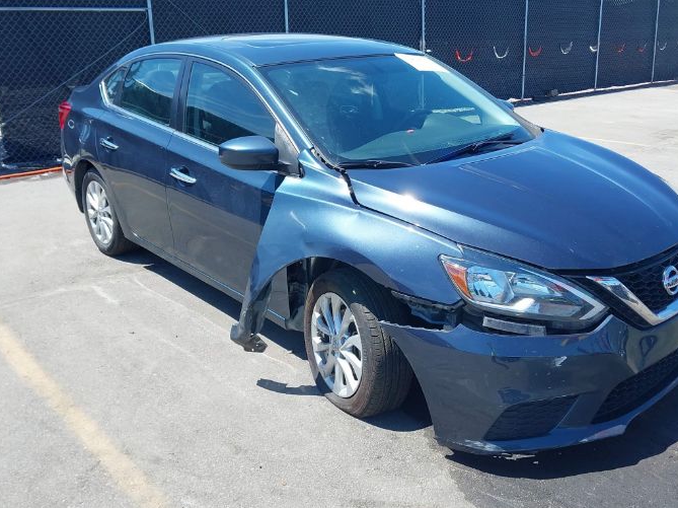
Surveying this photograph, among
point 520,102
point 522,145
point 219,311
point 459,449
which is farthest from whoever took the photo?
point 520,102

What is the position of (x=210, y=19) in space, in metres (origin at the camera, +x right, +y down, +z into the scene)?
(-1.91, -3.48, 11.04)

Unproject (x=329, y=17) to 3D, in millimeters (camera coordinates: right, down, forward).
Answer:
(-153, -4005, 12503)

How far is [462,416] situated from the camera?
289 centimetres

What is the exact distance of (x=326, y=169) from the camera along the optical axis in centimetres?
349

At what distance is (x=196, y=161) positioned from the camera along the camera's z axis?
4.27m

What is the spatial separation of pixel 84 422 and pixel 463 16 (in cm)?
1263

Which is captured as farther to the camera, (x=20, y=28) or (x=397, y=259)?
(x=20, y=28)

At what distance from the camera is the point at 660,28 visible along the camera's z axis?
19069mm

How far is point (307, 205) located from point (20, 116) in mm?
7582

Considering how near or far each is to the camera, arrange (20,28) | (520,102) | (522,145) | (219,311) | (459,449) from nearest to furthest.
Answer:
(459,449) → (522,145) → (219,311) → (20,28) → (520,102)

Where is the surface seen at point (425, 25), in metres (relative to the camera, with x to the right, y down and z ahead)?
(1.62, -4.28, 13.76)

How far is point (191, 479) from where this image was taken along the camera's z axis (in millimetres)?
3108

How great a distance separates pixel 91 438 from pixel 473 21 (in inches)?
509

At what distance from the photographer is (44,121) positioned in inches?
391

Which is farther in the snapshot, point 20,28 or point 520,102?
point 520,102

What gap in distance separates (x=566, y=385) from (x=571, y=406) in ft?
0.36

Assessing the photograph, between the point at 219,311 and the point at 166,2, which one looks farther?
the point at 166,2

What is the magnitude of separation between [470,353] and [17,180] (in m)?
7.78

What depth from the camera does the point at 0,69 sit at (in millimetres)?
9396

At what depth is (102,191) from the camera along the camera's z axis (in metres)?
5.60

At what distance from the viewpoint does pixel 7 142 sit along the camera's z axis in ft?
31.8

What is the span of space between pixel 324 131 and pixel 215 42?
1331 mm
